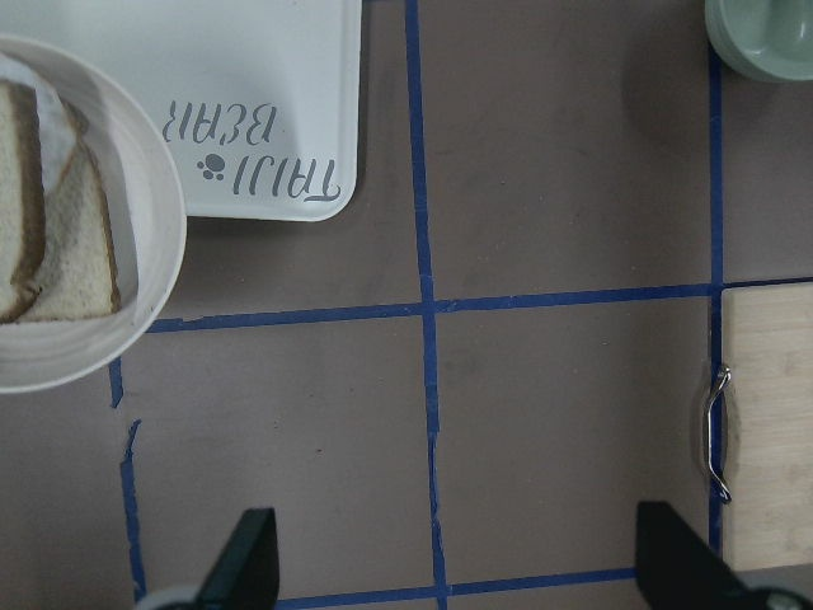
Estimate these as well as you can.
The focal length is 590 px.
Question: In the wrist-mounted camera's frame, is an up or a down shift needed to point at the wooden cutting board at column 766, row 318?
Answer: Up

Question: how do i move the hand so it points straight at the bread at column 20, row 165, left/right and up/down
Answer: Left: 23.7 cm, up: 11.8 cm

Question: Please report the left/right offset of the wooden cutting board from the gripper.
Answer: Right: 27.2 cm

